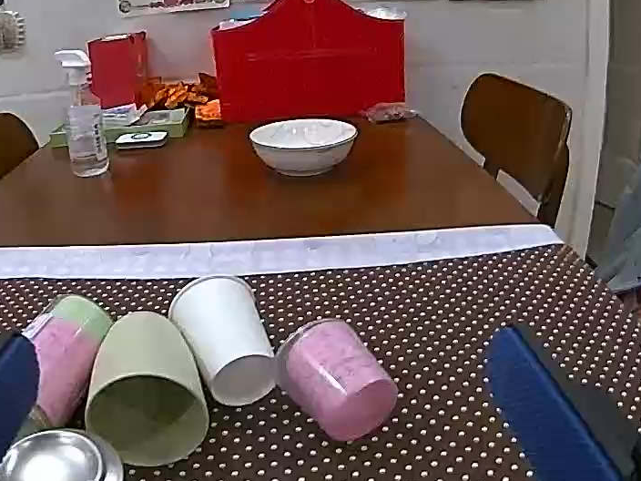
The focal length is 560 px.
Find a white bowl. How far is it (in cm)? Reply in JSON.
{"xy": [312, 155], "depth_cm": 82.6}
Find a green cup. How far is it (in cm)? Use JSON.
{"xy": [146, 397], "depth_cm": 37.6}
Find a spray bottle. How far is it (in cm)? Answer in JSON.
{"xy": [85, 113], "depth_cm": 92.1}
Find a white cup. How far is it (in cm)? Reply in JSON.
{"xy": [216, 315], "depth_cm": 40.8}
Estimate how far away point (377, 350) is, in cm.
44.3
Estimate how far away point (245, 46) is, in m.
1.169
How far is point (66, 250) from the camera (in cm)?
65.6
